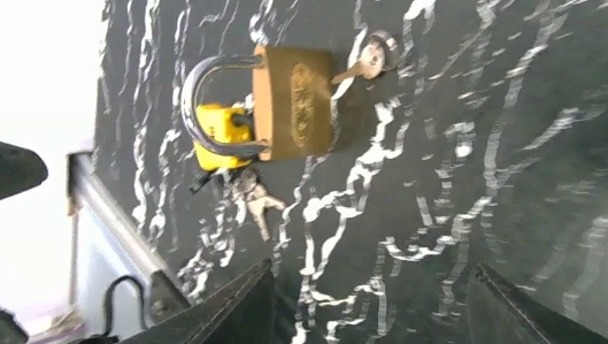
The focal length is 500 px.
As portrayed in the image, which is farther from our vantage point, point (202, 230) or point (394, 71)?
point (202, 230)

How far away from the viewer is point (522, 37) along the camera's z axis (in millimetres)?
229

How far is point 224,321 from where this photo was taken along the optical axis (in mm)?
102

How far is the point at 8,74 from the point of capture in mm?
583

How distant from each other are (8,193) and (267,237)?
0.21 meters

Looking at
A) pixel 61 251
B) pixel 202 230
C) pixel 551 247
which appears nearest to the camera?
pixel 551 247

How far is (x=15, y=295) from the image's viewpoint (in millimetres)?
732

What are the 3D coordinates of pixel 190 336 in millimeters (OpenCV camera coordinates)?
(-20, 30, 92)

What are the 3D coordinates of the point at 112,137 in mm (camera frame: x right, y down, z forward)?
(-211, -37, 595)

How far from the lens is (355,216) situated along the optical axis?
1.071 feet

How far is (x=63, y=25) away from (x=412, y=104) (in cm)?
45.2

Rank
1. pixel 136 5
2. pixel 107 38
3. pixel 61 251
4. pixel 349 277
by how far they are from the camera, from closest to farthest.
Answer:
pixel 349 277
pixel 136 5
pixel 107 38
pixel 61 251

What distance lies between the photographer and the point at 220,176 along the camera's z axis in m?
0.44

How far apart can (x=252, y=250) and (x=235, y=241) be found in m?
0.03

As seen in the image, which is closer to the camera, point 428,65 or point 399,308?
point 428,65

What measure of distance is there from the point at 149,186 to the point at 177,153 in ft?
0.25

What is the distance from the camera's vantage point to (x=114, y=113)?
0.58 metres

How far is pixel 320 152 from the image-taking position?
0.33 m

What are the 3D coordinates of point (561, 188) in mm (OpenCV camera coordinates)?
(122, 7, 222)

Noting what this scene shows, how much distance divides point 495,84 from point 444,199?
0.226 ft

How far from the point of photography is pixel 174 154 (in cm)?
49.5

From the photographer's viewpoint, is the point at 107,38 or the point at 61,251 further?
the point at 61,251

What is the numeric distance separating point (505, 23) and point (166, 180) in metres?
0.37
